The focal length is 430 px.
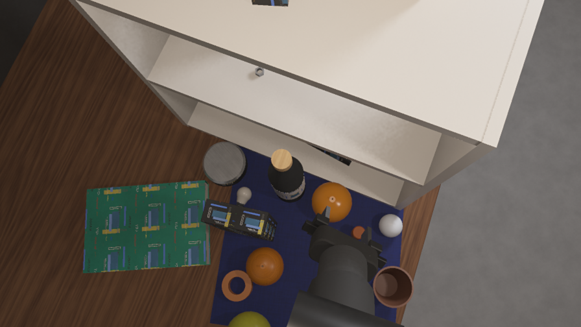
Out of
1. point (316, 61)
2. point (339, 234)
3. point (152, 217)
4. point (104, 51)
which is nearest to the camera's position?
point (316, 61)

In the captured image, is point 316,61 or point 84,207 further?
point 84,207

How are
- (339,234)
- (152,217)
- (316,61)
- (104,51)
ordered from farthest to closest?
(104,51) > (152,217) > (339,234) > (316,61)

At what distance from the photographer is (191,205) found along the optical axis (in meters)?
0.817

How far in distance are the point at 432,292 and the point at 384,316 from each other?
2.154 feet

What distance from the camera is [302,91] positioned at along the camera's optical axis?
2.112ft

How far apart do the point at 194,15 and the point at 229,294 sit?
522 mm

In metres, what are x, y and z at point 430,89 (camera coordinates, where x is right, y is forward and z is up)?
(0.133, 0.405, 0.070)

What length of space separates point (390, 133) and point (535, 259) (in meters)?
1.041

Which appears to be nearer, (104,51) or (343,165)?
(343,165)

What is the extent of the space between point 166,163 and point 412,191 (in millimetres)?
488

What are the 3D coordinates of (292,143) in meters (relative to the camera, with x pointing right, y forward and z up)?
(0.003, 0.851, 0.041)

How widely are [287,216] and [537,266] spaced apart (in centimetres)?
97.7

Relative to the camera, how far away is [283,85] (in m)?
0.648

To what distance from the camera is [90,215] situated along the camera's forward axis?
0.823 m

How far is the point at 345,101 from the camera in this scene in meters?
0.636

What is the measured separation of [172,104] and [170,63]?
124 mm

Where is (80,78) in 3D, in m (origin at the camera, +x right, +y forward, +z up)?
(-0.455, 0.928, 0.184)

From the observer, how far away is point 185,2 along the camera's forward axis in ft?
1.449

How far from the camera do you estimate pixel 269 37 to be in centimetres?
42.7

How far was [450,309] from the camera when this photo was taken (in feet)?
4.408

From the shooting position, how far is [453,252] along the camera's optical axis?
138.4 cm

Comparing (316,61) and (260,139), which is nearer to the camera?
(316,61)
